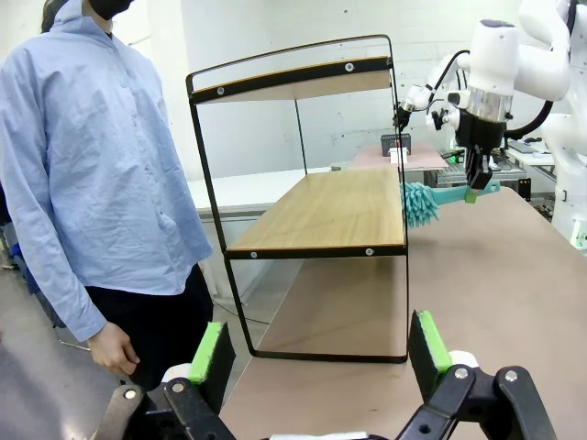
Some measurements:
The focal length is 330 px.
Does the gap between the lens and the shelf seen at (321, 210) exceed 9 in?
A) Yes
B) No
A)

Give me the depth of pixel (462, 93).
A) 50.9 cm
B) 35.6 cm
A)

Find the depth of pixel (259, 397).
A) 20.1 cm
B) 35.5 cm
B)

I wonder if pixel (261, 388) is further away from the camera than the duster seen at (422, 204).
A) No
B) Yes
A)

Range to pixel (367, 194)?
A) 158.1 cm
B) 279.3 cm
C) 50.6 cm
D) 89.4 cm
C)

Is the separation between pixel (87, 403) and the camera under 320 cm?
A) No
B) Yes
B)

